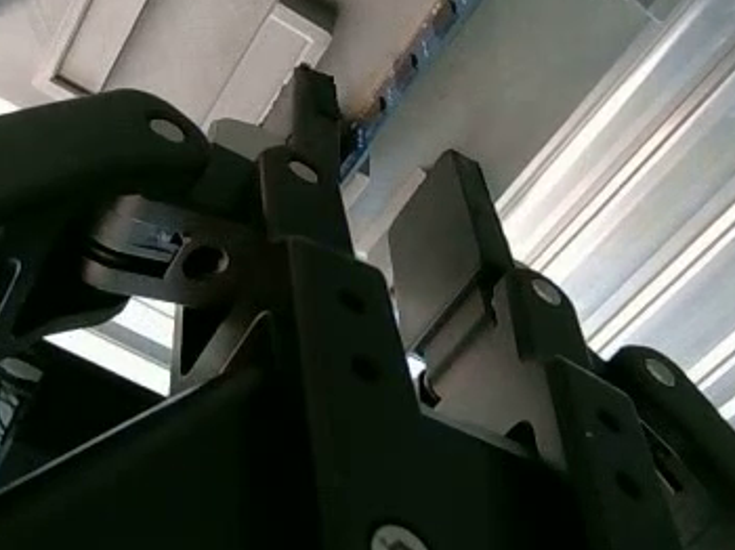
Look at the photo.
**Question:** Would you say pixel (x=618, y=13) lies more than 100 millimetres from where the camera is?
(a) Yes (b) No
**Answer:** (a) Yes

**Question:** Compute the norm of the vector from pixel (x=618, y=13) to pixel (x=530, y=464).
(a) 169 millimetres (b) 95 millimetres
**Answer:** (a) 169 millimetres

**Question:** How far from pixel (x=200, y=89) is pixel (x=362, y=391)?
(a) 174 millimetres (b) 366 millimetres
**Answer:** (a) 174 millimetres

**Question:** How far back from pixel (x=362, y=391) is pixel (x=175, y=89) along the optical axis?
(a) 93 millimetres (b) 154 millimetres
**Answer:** (b) 154 millimetres

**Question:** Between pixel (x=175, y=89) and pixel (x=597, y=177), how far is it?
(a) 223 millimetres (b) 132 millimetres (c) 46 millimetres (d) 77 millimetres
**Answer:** (b) 132 millimetres

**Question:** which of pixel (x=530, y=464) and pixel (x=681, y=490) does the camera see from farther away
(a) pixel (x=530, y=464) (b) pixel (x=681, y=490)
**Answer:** (b) pixel (x=681, y=490)

